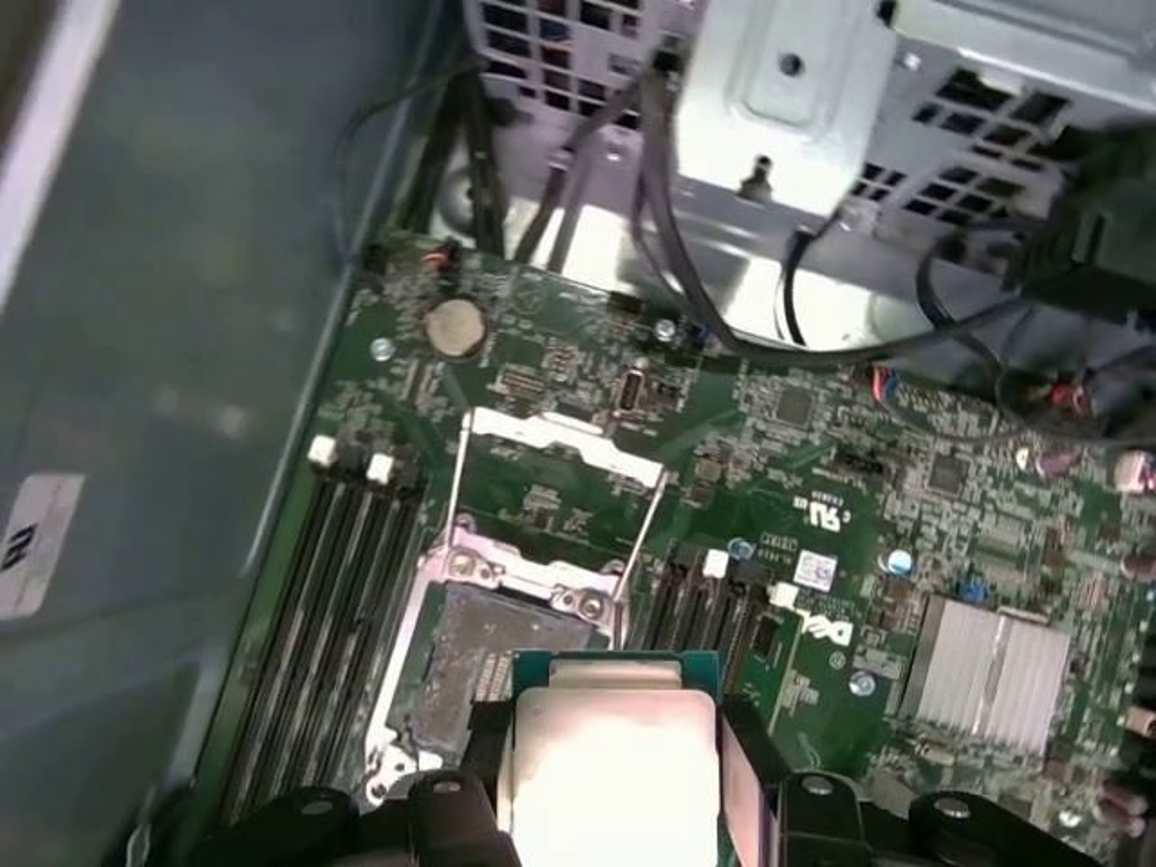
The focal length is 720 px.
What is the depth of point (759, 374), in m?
0.26
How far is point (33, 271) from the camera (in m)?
0.11
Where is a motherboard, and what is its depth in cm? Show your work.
Position in the image: (539, 465)
Edges: (279, 522), (1116, 767)
Size in pixels = sqrt((1116 - 279)^2 + (767 - 522)^2) = 872 px
Actual size: about 30.1 cm
Distance = focal length * actual size / size in pixels = 720 * 30.1 / 872 = 24.9 cm
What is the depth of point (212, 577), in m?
0.22
